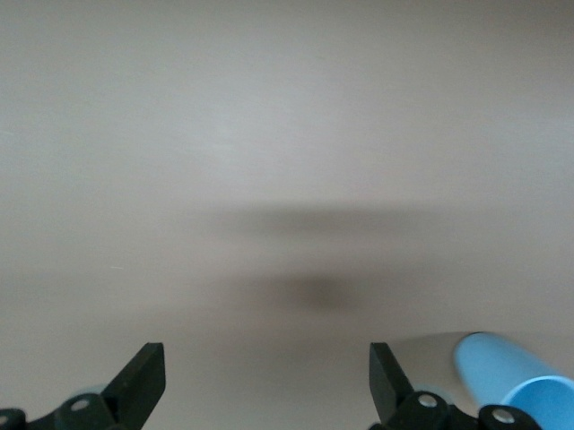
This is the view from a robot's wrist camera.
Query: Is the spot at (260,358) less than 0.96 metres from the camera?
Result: Yes
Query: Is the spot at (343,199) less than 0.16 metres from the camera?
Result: No
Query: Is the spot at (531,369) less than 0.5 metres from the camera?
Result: Yes
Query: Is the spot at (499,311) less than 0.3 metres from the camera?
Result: No
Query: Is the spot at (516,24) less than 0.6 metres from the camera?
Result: Yes
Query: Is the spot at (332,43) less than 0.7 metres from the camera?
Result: Yes
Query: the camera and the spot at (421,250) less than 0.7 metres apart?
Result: Yes
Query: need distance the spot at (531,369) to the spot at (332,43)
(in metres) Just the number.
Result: 0.343
